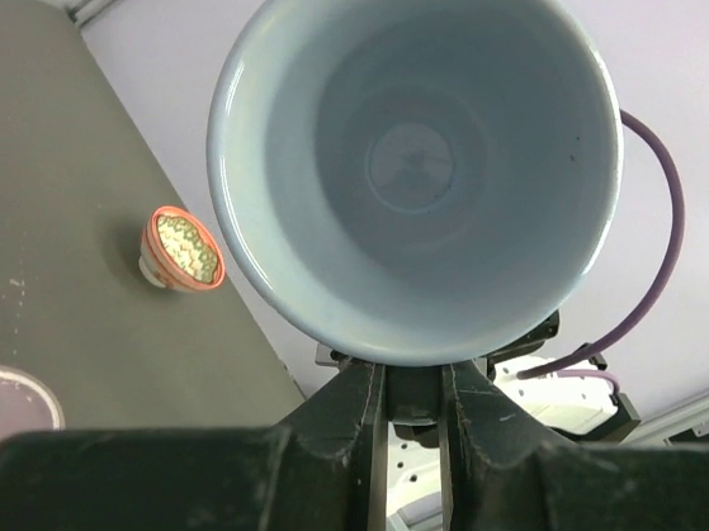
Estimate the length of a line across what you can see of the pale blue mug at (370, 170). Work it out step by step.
Physical span ≈ 9.2 cm
Edges: (209, 170), (619, 170)
Apparent span = 619 − 209 = 410 px
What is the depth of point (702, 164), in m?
0.718
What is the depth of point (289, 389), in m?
0.765
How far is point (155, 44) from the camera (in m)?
0.778
